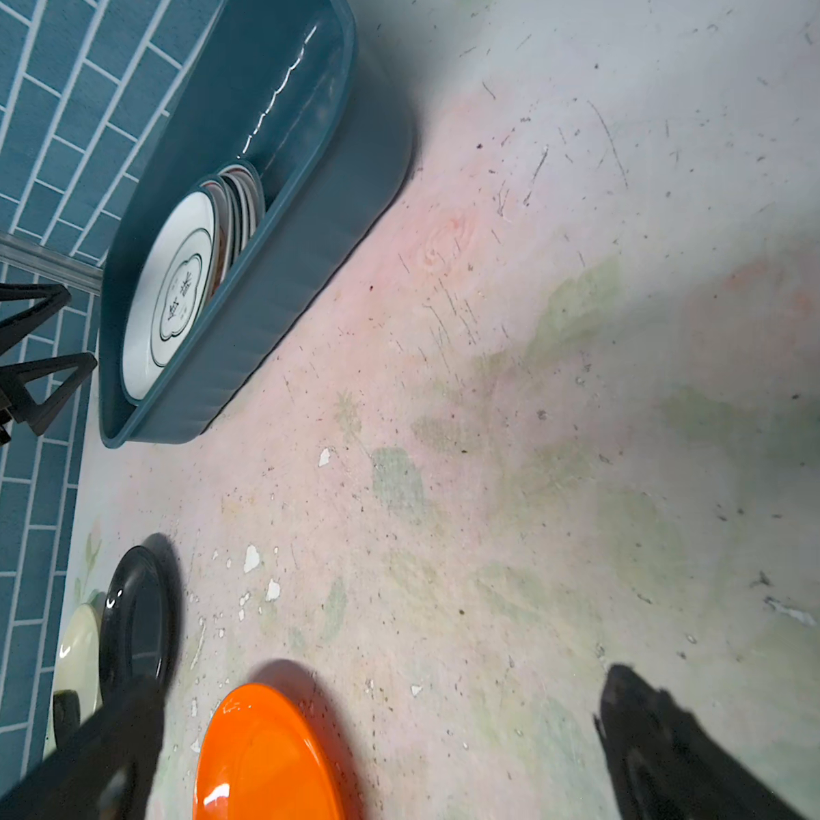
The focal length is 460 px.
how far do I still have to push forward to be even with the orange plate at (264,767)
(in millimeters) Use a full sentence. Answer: To be level with the orange plate at (264,767), the gripper must still advance 106 mm.
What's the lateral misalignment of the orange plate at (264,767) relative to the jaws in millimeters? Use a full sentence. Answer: To line the gripper up with the orange plate at (264,767), it needs to move 65 mm to the left.
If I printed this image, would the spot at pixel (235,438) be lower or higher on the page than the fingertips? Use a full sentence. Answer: The spot at pixel (235,438) is higher in the image.
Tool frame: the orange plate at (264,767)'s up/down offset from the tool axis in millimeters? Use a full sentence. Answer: In tool coordinates, the vertical delta from the gripper's pointing axis to the orange plate at (264,767) is 215 mm down.
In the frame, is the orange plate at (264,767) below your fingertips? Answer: Yes.
